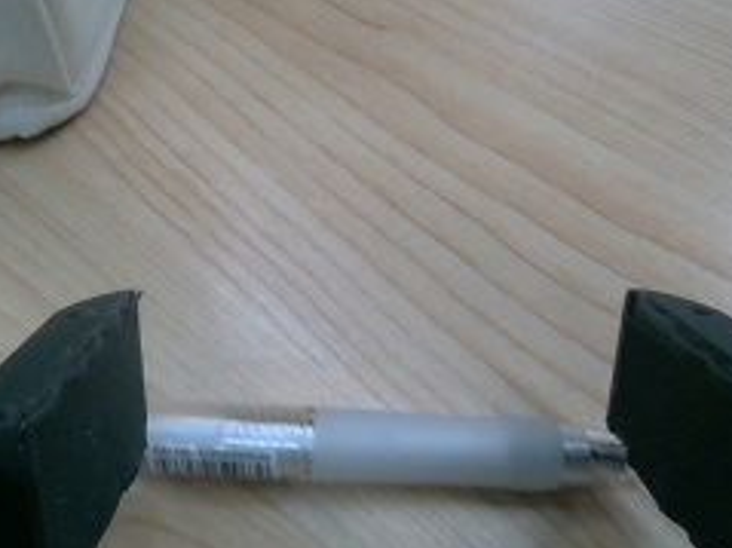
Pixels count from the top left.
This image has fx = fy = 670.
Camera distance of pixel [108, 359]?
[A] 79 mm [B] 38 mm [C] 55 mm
A
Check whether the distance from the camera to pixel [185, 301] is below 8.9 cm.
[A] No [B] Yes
A
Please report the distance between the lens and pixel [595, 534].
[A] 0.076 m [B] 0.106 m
B
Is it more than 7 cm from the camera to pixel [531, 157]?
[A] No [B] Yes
B
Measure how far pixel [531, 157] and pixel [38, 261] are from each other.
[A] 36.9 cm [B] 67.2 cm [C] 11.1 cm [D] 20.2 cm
C
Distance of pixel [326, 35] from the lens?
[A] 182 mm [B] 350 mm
A
